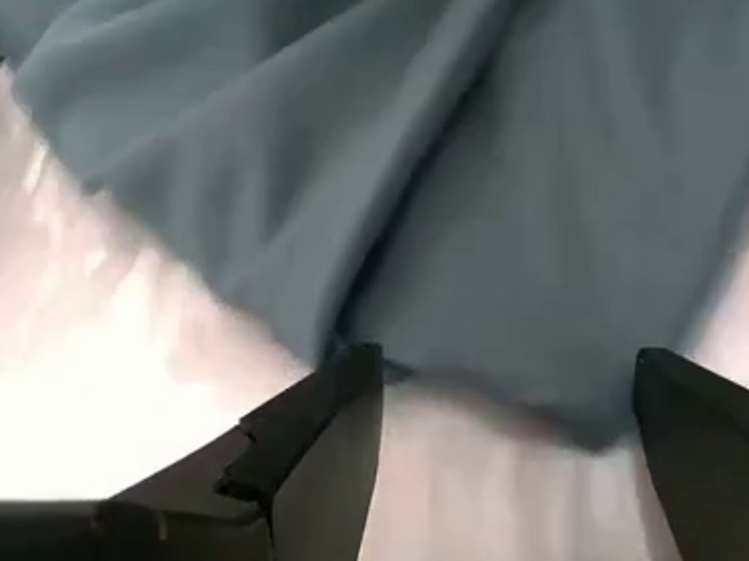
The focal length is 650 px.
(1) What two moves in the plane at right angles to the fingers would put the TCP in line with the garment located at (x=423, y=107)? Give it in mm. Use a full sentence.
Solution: Relative to where the gripper currently aims, the garment lies 15mm left and 38mm up.
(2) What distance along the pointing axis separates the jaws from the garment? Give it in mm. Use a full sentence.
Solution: Only counting the approach direction, the garment is forward of the fingertip plane by 48mm.
